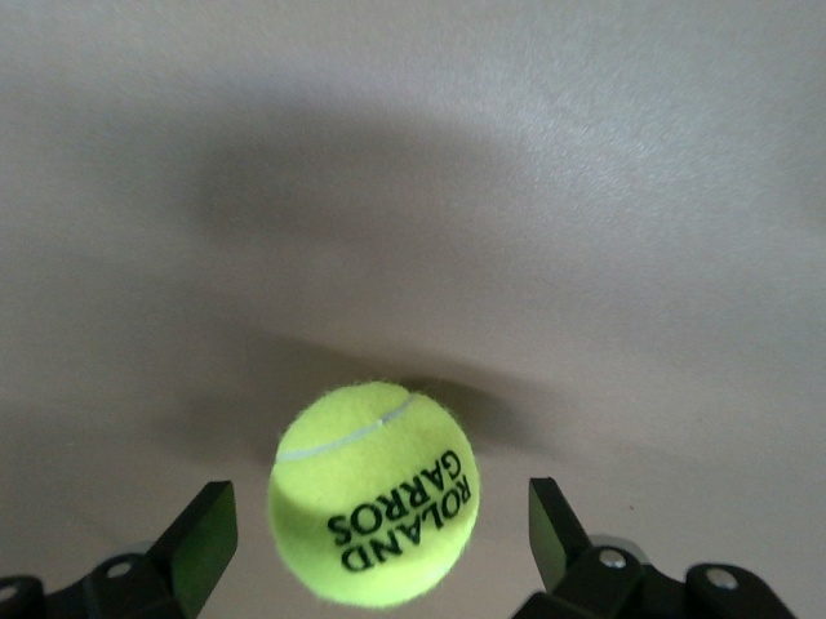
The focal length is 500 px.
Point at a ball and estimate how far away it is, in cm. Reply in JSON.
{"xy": [374, 502], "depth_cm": 13.3}
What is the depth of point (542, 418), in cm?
18.7
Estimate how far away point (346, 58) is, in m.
0.15
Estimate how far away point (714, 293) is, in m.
0.17
